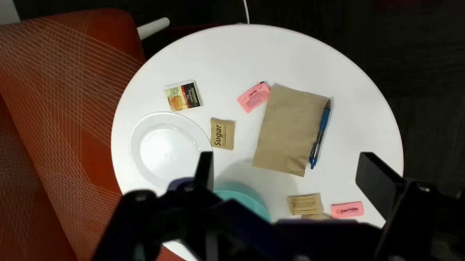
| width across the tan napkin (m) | 0.102 |
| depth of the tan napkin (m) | 0.491 |
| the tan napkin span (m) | 0.155 |
